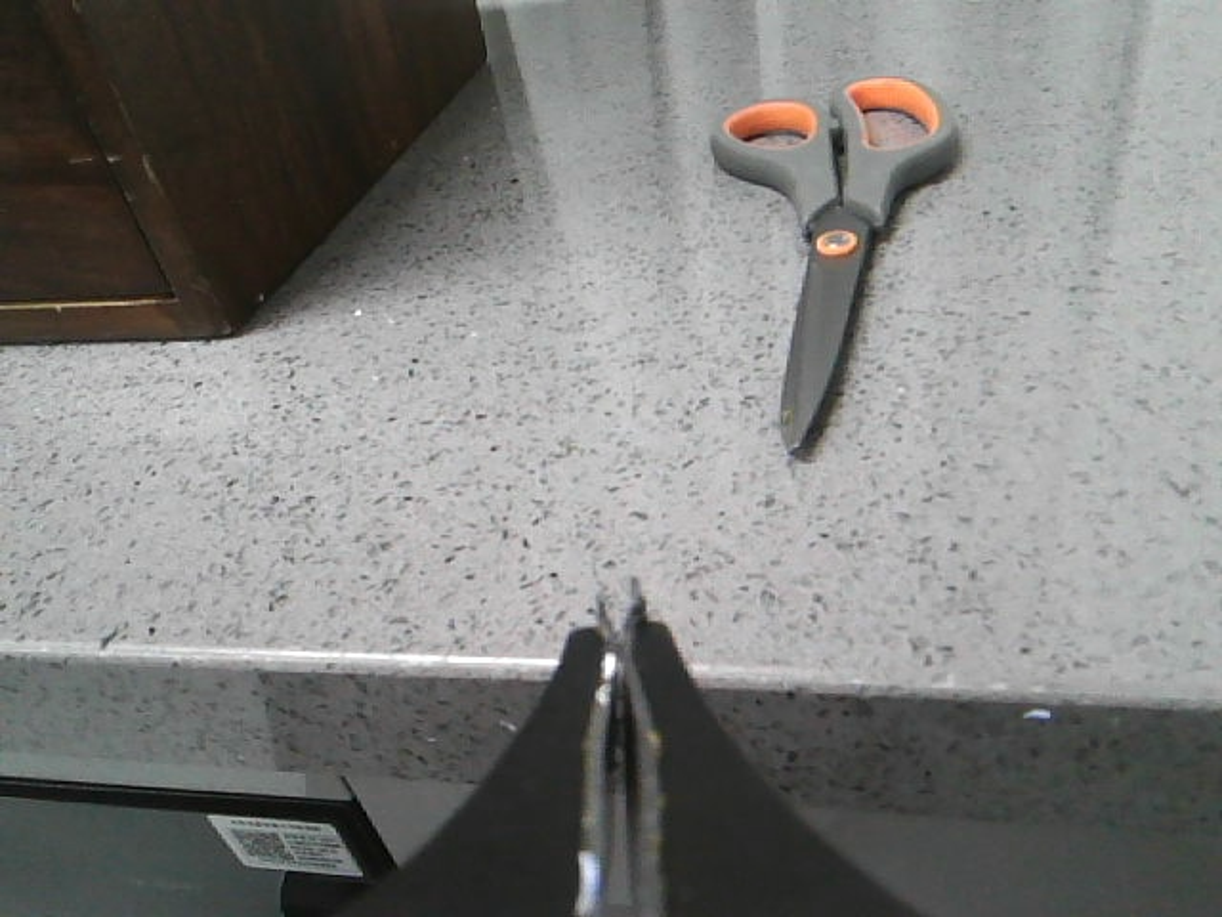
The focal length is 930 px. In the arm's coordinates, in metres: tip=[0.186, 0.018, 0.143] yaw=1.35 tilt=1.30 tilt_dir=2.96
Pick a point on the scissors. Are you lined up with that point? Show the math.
Scissors: pixel (835, 232)
Going straight down, the gripper lands at: (667, 855)
Gap right in the picture ≈ 0.061 m
Gap up in the picture ≈ 0.171 m
Picture right, in the arm's axes = (cos(yaw), sin(yaw)) = (cos(1.35), sin(1.35)) = (0.219, 0.976)
Picture up, in the arm's axes = (-sin(yaw), cos(yaw)) = (-0.976, 0.219)
Move = gap right × picture right + gap up × picture up = 0.061 × (0.219, 0.976) + 0.171 × (-0.976, 0.219) = (-0.154, 0.097) m
Goal = tip + move = (0.186, 0.018) + (-0.154, 0.097) = (0.032, 0.115) m
Distance to move = √((-0.154)² + 0.097²) = 0.182 m
Lined up (within 0.02 m)? 0.182 ≥ 0.02, so no
